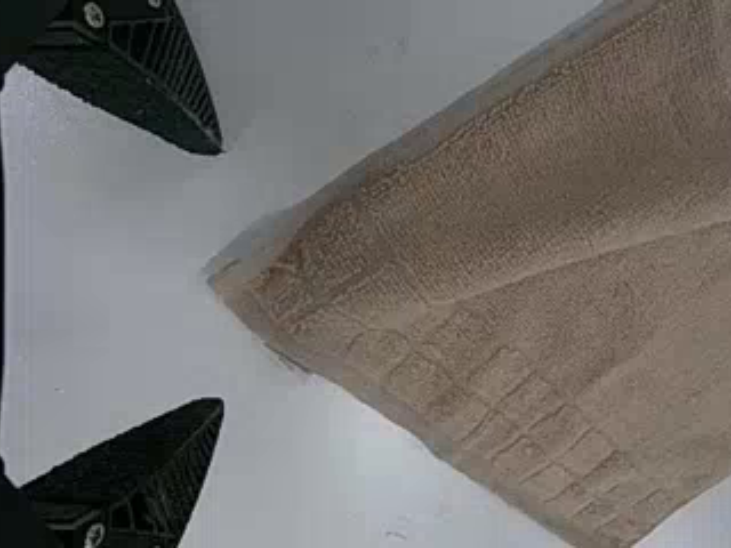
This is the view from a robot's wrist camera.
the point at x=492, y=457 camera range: 11 inches
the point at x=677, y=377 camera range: 10 inches
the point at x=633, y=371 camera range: 10 inches
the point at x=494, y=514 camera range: 12 inches
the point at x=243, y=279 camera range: 8 inches
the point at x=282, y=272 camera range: 8 inches
